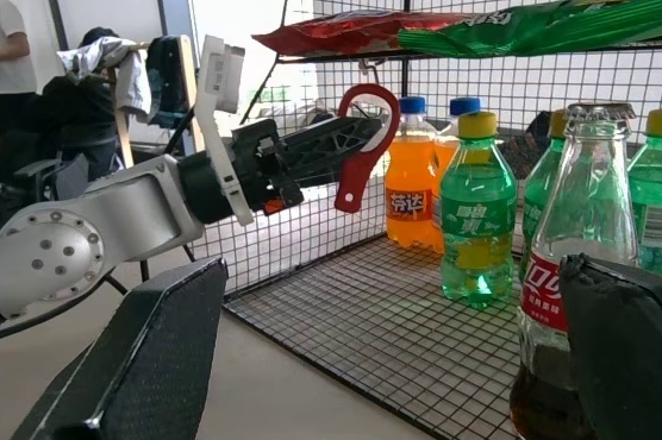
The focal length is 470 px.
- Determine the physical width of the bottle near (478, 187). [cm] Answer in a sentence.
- Width-wise, the bottle near (478, 187) comes in at 5.7 cm.
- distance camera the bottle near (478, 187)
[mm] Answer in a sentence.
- The estimated depth of the bottle near (478, 187) from the camera is 361 mm.
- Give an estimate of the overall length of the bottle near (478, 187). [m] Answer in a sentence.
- A ruler laid along the bottle near (478, 187) would read about 0.162 m.
